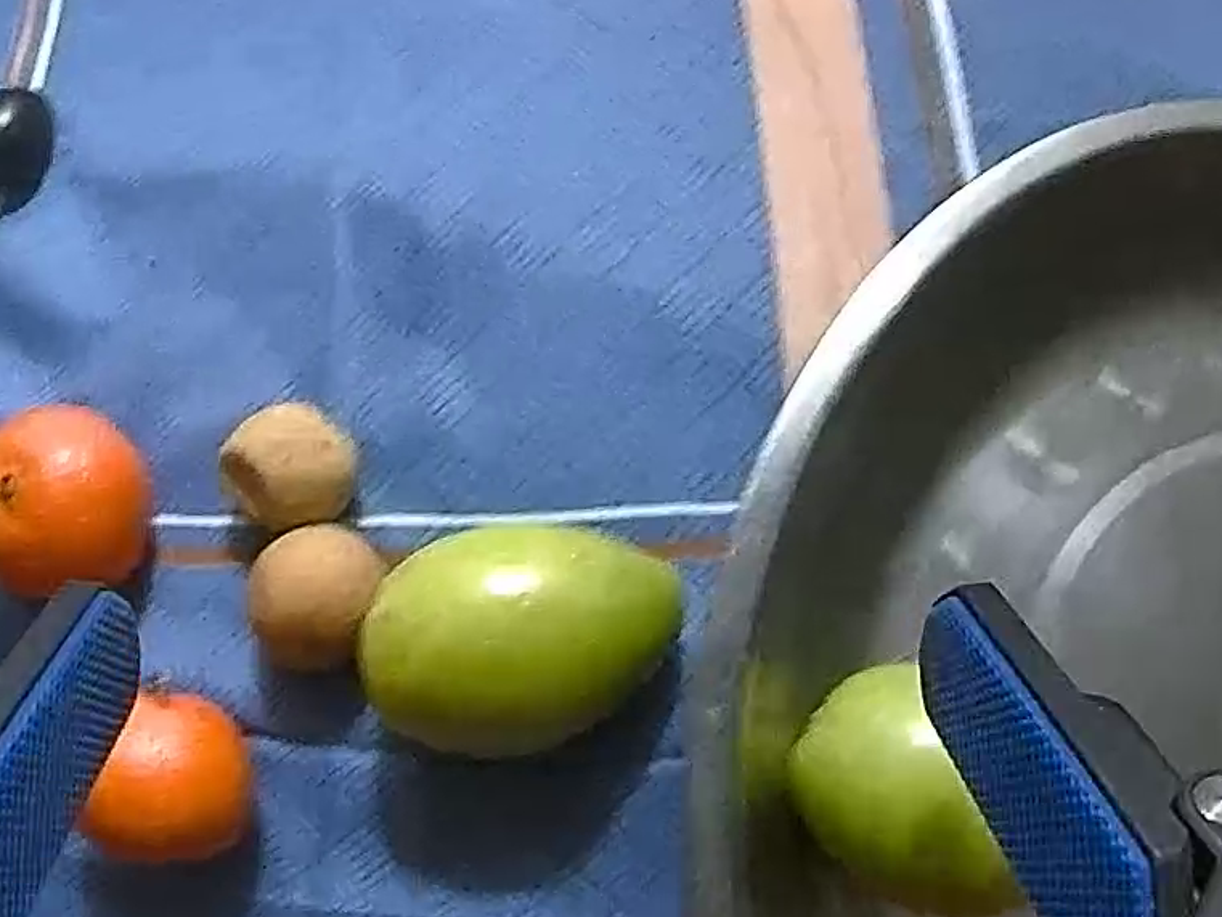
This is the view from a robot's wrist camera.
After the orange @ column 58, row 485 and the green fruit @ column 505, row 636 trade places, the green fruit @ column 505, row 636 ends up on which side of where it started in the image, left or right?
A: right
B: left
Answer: B
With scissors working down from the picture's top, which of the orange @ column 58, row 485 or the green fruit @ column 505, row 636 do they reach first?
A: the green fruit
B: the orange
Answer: B
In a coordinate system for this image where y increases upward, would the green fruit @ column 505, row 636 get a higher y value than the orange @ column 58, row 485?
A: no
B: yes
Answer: A
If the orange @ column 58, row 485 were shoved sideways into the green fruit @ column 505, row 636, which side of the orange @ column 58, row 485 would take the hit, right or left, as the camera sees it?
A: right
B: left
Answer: A
